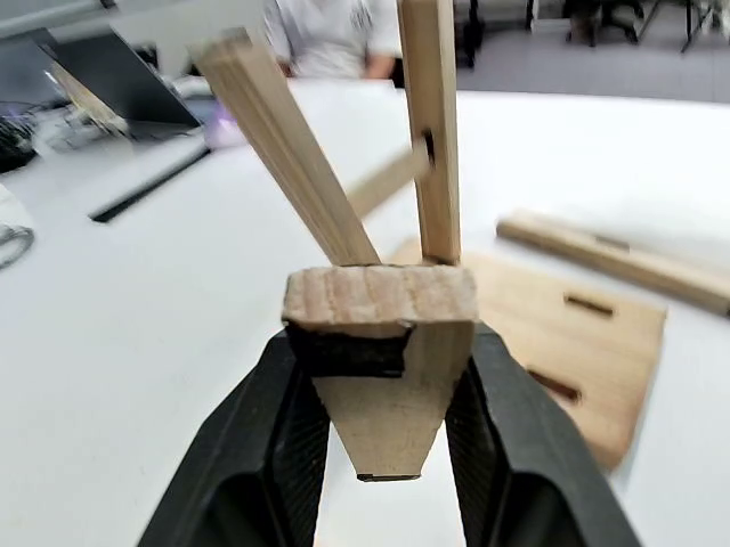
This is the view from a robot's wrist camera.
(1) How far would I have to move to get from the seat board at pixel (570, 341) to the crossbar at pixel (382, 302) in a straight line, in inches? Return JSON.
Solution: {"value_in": 9.9}
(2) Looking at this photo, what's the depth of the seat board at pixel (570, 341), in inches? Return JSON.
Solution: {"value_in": 10.3}
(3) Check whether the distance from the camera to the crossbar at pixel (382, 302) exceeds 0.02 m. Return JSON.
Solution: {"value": true}
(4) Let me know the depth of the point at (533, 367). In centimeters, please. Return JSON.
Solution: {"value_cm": 24.9}
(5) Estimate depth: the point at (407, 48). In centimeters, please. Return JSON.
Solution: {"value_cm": 24.9}
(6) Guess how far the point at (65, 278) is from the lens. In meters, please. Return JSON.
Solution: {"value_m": 0.448}
